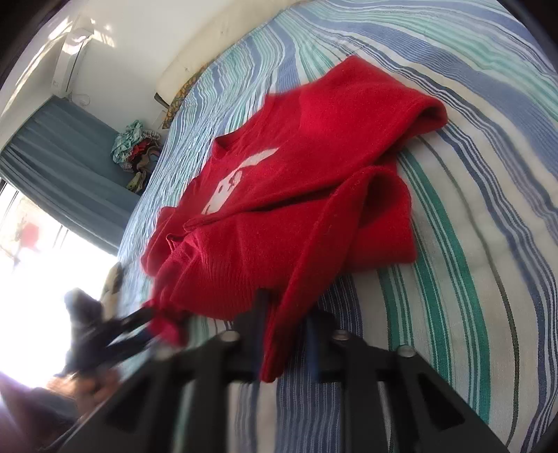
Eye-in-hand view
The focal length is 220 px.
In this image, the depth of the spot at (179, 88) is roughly 1.340 m.
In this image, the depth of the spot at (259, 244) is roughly 0.124 m.
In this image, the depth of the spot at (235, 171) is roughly 0.262 m.
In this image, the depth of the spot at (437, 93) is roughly 0.112 m.
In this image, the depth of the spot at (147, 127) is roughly 1.827 m.
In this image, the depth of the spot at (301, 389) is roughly 0.101 m.
